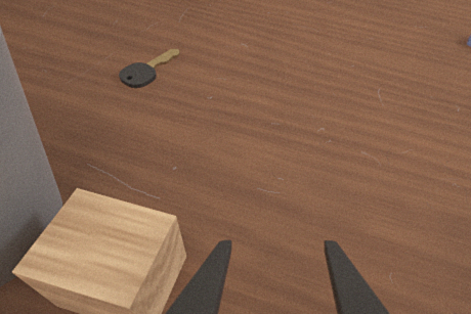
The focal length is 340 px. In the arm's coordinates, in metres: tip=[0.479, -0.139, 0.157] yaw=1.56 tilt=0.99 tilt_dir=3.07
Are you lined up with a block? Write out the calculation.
Block: at (105, 257)
Spot straight below the gripper: (265, 300)
Offset right in the picture ≈ -0.057 m
Offset up in the picture ≈ 0.002 m
Picture right, in the arm's axes = (cos(yaw), sin(yaw)) = (cos(1.56), sin(1.56)) = (0.011, 1.000)
Picture up, in the arm's axes = (-sin(yaw), cos(yaw)) = (-1.000, 0.011)
Move = offset right × picture right + offset up × picture up = -0.057 × (0.011, 1.000) + 0.002 × (-1.000, 0.011) = (-0.003, -0.057) m
New position = tip + move = (0.479, -0.139) + (-0.003, -0.057) = (0.476, -0.196) m
Distance to move = √((-0.003)² + (-0.057)²) = 0.057 m
Lined up (within 0.02 m)? 0.057 ≥ 0.02, so no
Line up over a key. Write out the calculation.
Key: at (145, 71)
Spot straight below the gripper: (265, 300)
Offset right in the picture ≈ -0.087 m
Offset up in the picture ≈ 0.144 m
Picture right, in the arm's axes = (cos(yaw), sin(yaw)) = (cos(1.56), sin(1.56)) = (0.011, 1.000)
Picture up, in the arm's axes = (-sin(yaw), cos(yaw)) = (-1.000, 0.011)
Move = offset right × picture right + offset up × picture up = -0.087 × (0.011, 1.000) + 0.144 × (-1.000, 0.011) = (-0.145, -0.085) m
New position = tip + move = (0.479, -0.139) + (-0.145, -0.085) = (0.334, -0.224) m
Distance to move = √((-0.145)² + (-0.085)²) = 0.168 m
Lined up before the move (within 0.02 m)? 0.168 ≥ 0.02, so no
